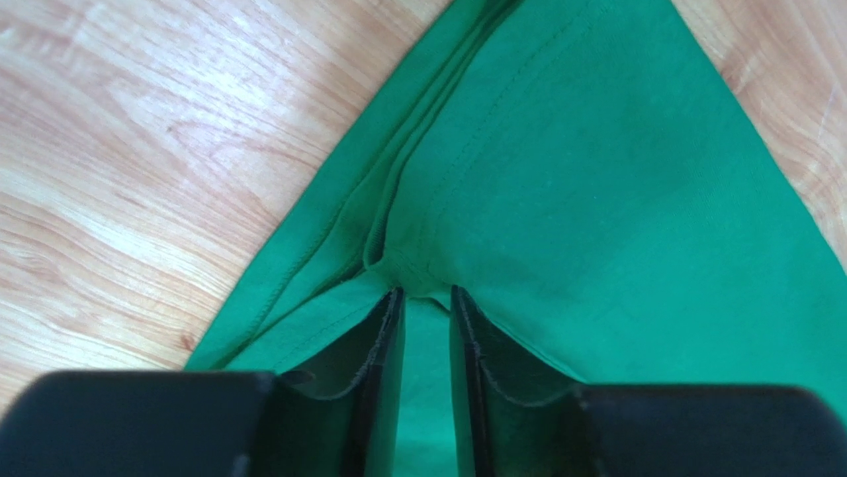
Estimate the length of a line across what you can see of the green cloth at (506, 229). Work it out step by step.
Real size ≈ 22.9 cm
Edge pixels: (248, 268), (790, 187)
Size in pixels = sqrt((790 - 248)^2 + (268 - 187)^2) = 548 px
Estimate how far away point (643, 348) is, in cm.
21.8
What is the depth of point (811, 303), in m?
0.223
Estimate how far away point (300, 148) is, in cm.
14.0
